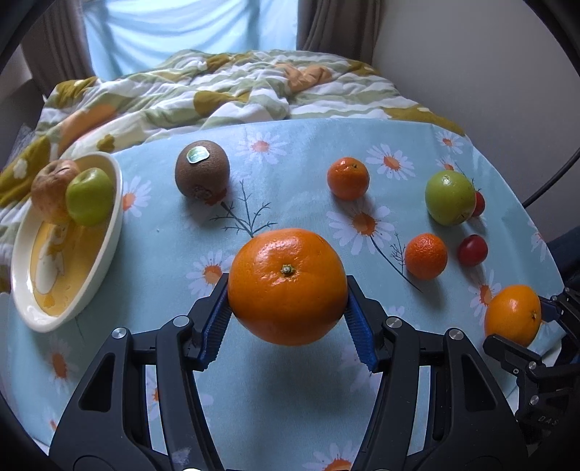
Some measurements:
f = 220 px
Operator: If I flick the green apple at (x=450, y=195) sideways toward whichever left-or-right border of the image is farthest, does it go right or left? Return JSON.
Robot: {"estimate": "left"}
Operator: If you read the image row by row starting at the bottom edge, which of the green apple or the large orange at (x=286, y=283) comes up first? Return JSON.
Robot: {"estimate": "the large orange"}
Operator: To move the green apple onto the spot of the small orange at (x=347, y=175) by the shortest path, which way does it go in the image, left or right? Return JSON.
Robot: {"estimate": "left"}
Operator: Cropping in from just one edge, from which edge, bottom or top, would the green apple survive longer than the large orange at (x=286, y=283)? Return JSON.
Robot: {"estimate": "bottom"}
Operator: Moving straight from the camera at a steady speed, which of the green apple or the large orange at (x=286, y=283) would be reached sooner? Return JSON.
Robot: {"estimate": "the large orange"}
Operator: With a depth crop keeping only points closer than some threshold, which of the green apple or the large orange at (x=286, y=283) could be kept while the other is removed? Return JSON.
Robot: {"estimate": "the large orange"}
